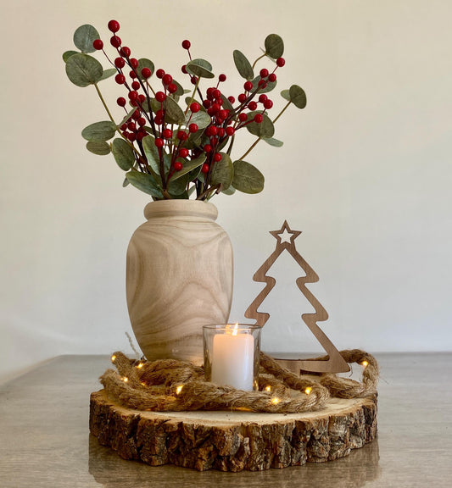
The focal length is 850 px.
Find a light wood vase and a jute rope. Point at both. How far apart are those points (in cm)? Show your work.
Light wood vase: at (177, 278), depth ≈ 114.3 cm
Jute rope: at (207, 395), depth ≈ 97.1 cm
Gap across the image ≈ 13.4 cm
Depth gap = 114.3 - 97.1 = 17.2 cm
Distance = √(gap across the image² + depth gap²) = √(13.4² + 17.2²) = 21.8 cm
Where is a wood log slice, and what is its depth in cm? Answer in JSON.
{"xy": [232, 435], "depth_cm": 90.8}
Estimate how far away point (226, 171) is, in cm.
118.5
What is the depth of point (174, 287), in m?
1.14
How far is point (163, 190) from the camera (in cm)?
119.5
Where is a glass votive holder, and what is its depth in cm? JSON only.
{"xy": [232, 355], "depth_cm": 102.8}
